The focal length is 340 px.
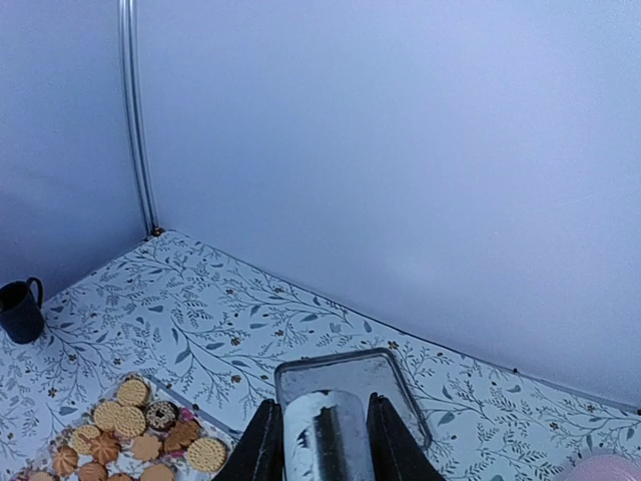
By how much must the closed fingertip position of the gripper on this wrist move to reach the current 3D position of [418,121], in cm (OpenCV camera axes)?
(12.5, -20.5, 32.4)

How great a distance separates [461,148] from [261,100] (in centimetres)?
32.0

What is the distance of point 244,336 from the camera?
1.748 ft

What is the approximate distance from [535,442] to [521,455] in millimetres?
35

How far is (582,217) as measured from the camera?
35.2cm

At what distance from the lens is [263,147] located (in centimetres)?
56.1

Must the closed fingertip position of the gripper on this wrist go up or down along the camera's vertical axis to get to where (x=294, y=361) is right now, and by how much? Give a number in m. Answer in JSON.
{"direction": "down", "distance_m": 0.130}

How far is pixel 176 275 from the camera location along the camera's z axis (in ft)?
2.156

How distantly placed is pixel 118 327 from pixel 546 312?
70.2cm

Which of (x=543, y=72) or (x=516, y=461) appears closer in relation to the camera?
(x=543, y=72)

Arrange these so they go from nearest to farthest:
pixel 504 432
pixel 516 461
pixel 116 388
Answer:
pixel 516 461 → pixel 504 432 → pixel 116 388

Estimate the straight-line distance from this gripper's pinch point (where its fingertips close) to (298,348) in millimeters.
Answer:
444

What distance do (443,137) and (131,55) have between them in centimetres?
67.4

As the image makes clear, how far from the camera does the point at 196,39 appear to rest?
0.525 metres

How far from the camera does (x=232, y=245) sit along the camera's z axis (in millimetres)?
710

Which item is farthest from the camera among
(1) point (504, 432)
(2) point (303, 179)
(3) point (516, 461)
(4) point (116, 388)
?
(2) point (303, 179)

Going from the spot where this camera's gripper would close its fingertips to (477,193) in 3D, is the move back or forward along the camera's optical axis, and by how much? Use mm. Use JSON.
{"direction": "forward", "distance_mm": 325}

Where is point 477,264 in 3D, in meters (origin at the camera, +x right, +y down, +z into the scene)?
(0.225, 0.037, 0.458)

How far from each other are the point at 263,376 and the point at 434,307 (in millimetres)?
288

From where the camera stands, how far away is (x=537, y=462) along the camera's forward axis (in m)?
0.332

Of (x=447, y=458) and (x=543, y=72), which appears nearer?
(x=543, y=72)

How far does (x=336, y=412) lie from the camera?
0.079 meters

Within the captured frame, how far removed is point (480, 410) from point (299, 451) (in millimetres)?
463

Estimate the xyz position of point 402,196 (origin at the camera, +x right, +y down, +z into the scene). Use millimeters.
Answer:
(115, -60, 477)

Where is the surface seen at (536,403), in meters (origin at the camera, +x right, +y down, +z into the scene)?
(0.334, 0.256, 0.416)

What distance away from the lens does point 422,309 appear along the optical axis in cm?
53.9
